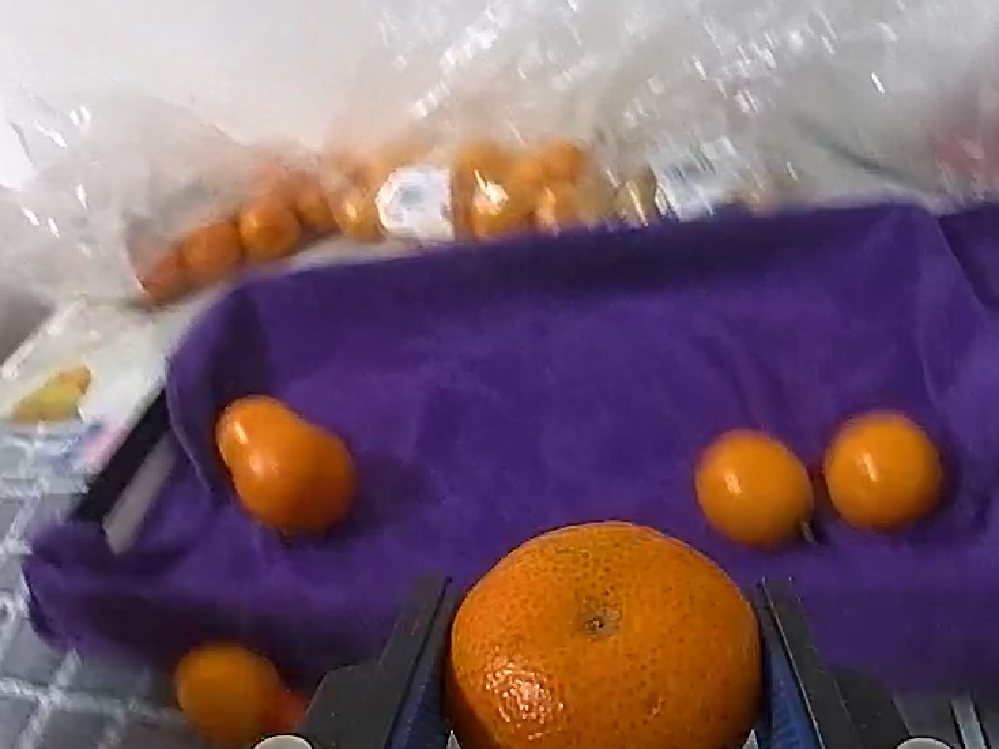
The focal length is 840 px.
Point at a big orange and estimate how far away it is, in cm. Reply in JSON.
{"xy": [606, 652], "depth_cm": 9.4}
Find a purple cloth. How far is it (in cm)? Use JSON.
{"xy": [516, 388], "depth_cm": 33.3}
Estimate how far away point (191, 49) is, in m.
0.521
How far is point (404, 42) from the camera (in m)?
0.441
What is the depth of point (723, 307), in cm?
34.9
